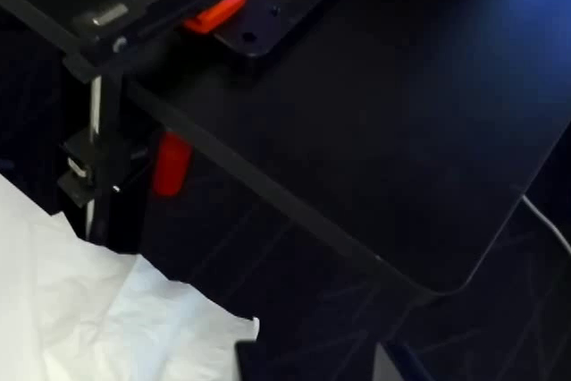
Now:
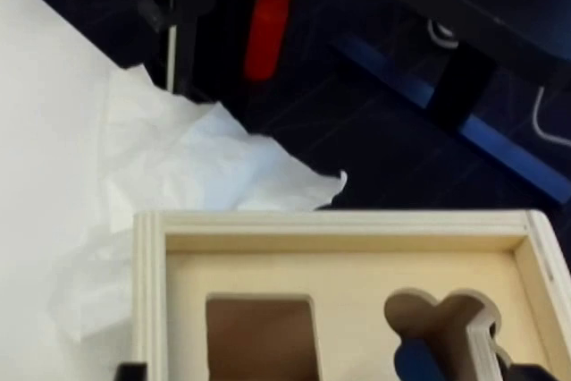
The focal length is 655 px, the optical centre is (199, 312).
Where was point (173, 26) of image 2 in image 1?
[92, 200]
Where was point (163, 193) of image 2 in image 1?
[100, 364]
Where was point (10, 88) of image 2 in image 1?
out of view
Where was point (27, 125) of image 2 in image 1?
out of view
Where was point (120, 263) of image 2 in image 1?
out of view
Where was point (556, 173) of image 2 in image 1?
hidden
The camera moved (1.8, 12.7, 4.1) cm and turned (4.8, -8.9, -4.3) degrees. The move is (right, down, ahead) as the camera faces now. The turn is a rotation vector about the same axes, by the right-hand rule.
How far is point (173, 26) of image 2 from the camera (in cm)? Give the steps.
In image 1: (92, 200)
Lens distortion: small
With the camera's turn undone = (92, 200) rotated by (-4.8, 8.9, 4.3) degrees = (202, 253)
Parallax in y = 253 − 26 = 227 px
Pixels from centre = 253 − 312 = -59 px
Depth = (focal length × move down − pixels from centre × move ahead) ÷ parallax = (655 × 12.7 − (-59) × 4.1) ÷ 227 = (8318.5 − (-241.9)) ÷ 227 = 8560.4 ÷ 227 = 37.7 cm
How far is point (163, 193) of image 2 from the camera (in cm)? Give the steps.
In image 1: (100, 364)
Lens distortion: small
With the camera's turn undone = (100, 364) rotated by (-4.8, 8.9, 4.3) degrees = (196, 415)
Parallax in y = 415 − 193 = 222 px
Pixels from centre = 415 − 312 = 103 px
Depth = (focal length × move down − pixels from centre × move ahead) ÷ parallax = (655 × 12.7 − 103 × 4.1) ÷ 222 = (8318.5 − 422.3) ÷ 222 = 7896.2 ÷ 222 = 35.6 cm
